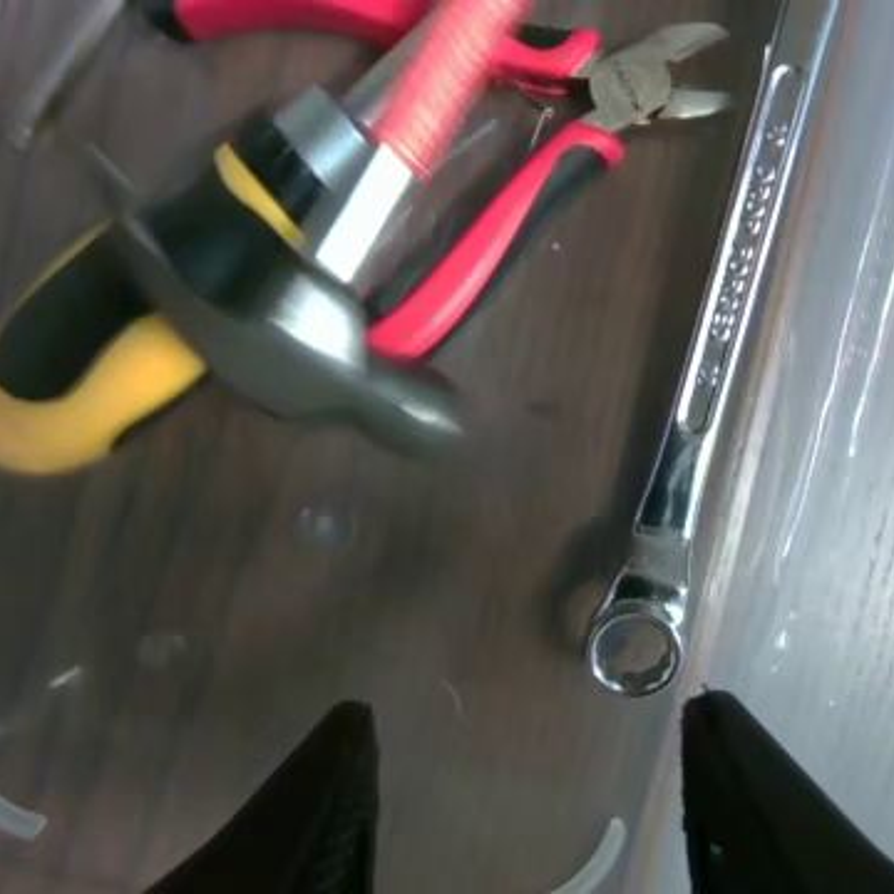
how should u move the fingers to reach the pliers near column 627, row 88 (side, height, depth)
Reply in plain English. 14 mm to the right, 66 mm up and 95 mm forward, relative to the hand.
